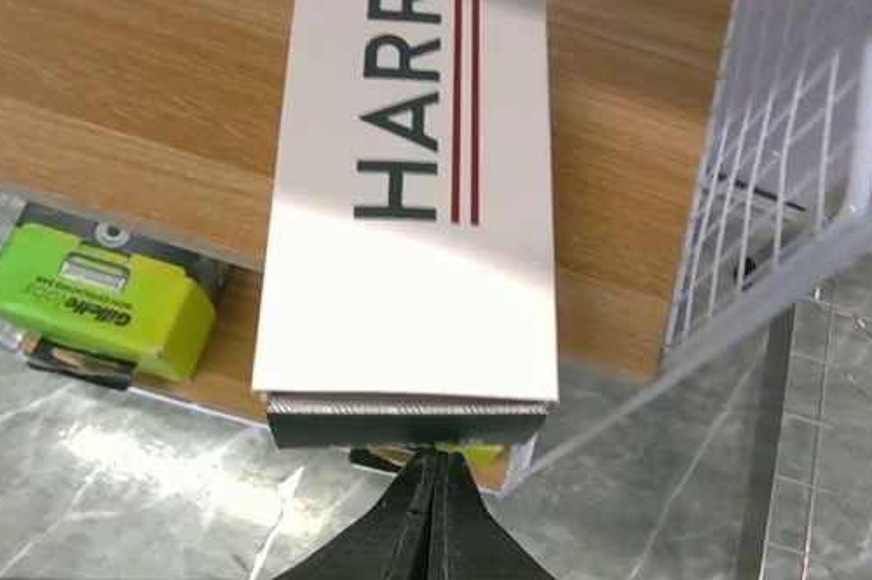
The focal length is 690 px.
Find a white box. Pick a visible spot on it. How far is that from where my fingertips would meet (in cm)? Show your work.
Where the fingertips would meet: at (436, 467), depth ~ 14.9 cm
White box: at (407, 321), depth ~ 12.4 cm
Ahead = object depth - fingertip depth = 12.4 - 14.9 = -2.5 cm
Right of the fingertips ~ -0.4 cm
Down from the fingertips ~ -3.0 cm
Straight-line distance = sqrt(ahead**2 + right**2 + down**2) = sqrt((-2.5)**2 + (-0.4)**2 + (-3.0)**2) = 3.9 cm
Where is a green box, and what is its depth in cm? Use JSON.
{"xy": [102, 290], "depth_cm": 35.1}
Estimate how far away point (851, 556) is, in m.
0.423
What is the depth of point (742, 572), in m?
0.414
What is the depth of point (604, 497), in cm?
41.7
